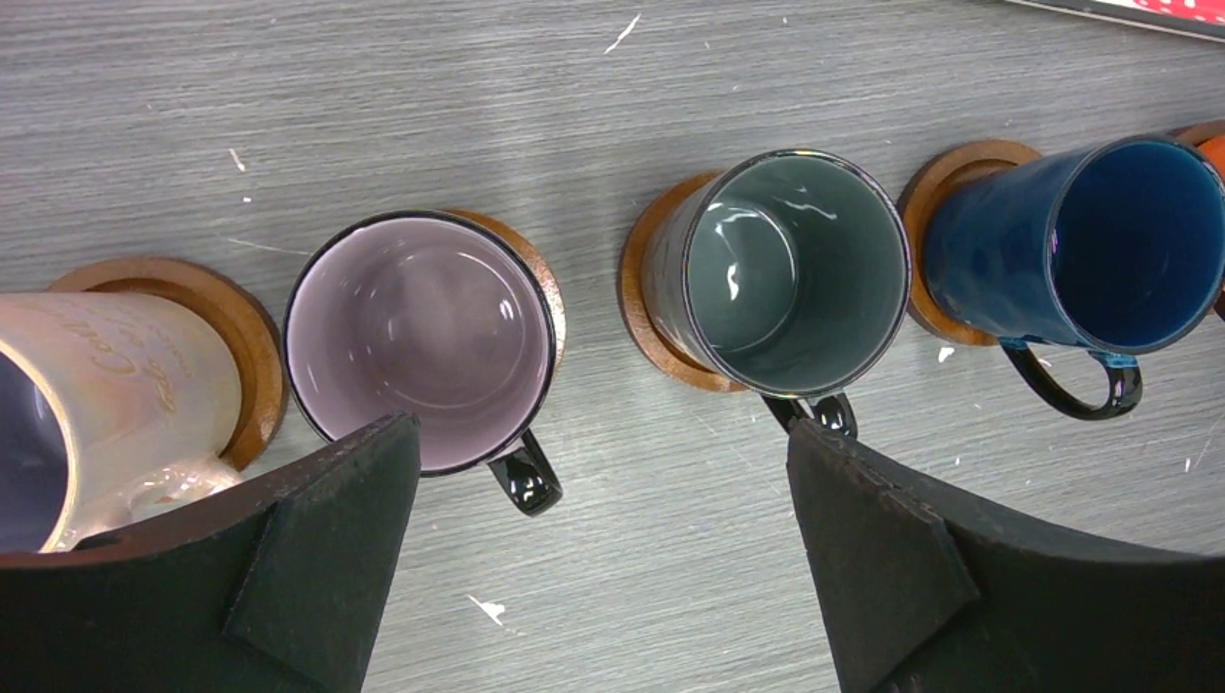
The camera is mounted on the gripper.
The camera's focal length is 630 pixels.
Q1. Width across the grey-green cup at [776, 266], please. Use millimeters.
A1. 93 mm.

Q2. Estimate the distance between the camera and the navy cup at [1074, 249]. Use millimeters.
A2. 318 mm.

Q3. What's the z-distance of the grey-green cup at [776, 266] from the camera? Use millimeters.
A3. 310 mm.

